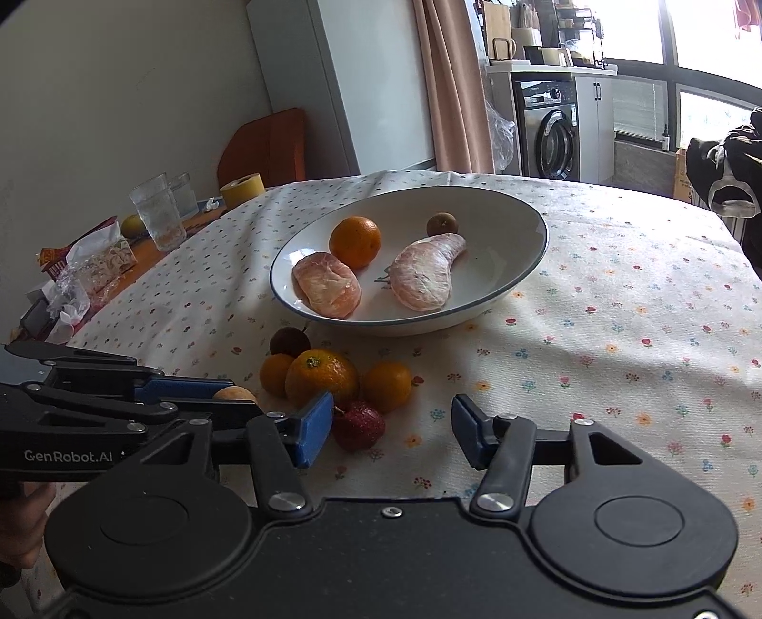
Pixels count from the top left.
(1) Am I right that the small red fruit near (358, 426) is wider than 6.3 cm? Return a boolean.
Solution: False
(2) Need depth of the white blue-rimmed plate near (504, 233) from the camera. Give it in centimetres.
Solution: 27 cm, roughly.
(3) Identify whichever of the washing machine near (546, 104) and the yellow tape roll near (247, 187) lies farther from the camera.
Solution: It would be the washing machine.
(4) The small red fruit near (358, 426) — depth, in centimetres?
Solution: 16 cm or so.
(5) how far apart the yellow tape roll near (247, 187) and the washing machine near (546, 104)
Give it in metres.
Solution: About 1.56 m, straight-line.
